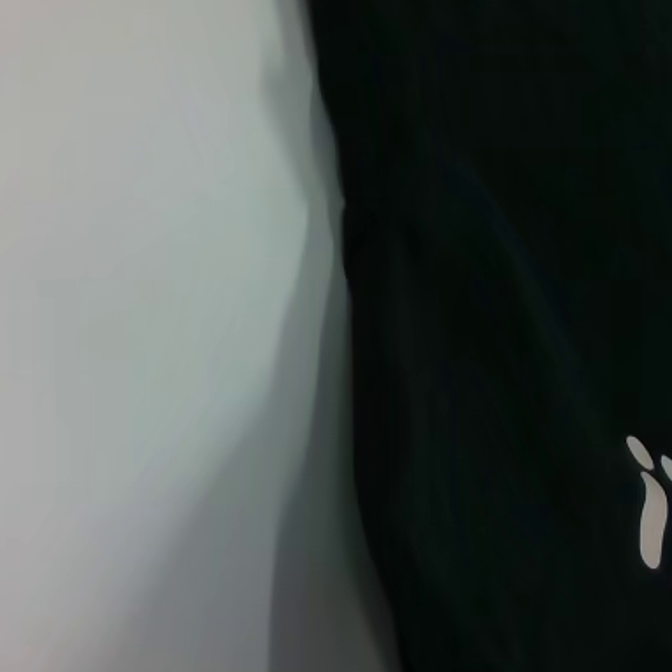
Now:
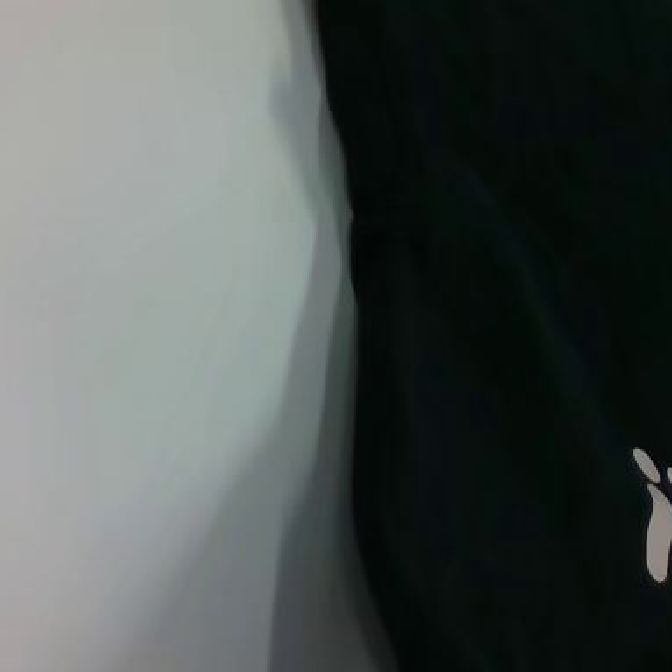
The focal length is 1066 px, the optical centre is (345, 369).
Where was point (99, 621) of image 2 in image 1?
[90, 607]
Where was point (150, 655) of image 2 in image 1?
[141, 640]
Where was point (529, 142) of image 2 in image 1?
[522, 132]
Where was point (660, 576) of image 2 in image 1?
[653, 563]
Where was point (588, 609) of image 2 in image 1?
[581, 596]
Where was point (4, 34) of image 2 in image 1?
out of view
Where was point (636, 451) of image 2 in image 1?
[629, 439]
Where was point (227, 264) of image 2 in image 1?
[218, 252]
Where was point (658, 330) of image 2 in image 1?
[652, 319]
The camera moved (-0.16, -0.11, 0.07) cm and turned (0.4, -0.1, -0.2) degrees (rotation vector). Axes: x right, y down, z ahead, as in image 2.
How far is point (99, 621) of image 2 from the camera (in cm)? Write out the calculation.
Same point in image 1: (90, 607)
Lens distortion: small
Without the rotation = (90, 607) rotated by (-0.4, 0.1, 0.2) degrees = (91, 614)
Disparity in x = 91 - 99 = -8 px, too small to triangulate
Depth by eye ≈ 18.6 cm
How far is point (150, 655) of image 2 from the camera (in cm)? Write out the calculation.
Same point in image 1: (141, 640)
Lens distortion: small
Without the rotation = (141, 640) rotated by (-0.4, 0.1, 0.2) degrees = (142, 647)
Disparity in x = 142 - 150 = -8 px, too small to triangulate
Depth by eye ≈ 19.0 cm
